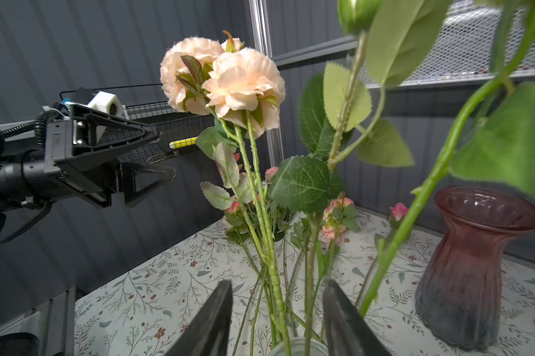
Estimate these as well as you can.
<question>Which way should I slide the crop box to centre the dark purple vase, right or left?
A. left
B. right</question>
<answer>B.</answer>
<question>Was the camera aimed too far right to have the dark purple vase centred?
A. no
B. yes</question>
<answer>A.</answer>
